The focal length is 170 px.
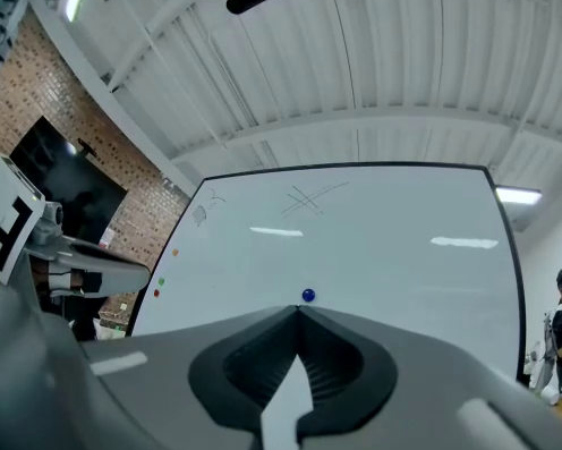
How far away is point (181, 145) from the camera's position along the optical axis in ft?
7.380

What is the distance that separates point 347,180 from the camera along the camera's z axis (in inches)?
19.14

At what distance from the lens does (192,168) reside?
245.8cm

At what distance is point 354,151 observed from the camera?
1.741 metres

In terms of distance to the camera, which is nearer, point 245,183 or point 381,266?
point 381,266

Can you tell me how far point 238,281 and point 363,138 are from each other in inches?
71.96

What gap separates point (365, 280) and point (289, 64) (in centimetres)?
172.5

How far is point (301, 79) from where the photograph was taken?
124.9 cm

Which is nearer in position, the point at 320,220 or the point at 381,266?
the point at 381,266

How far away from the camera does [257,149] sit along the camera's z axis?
6.888 ft

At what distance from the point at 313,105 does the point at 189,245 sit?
162.0cm

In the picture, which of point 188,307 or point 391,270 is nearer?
point 391,270

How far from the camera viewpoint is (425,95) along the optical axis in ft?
3.225

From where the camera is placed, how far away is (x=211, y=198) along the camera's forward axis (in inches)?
28.44

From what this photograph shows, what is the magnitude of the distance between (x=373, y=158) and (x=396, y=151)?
27.1 centimetres

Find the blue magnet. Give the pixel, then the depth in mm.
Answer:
(307, 295), 362 mm

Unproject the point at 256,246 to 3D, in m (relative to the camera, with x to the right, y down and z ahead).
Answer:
(-0.071, 0.062, 0.494)

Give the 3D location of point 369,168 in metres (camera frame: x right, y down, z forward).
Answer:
(0.276, -0.178, 0.476)
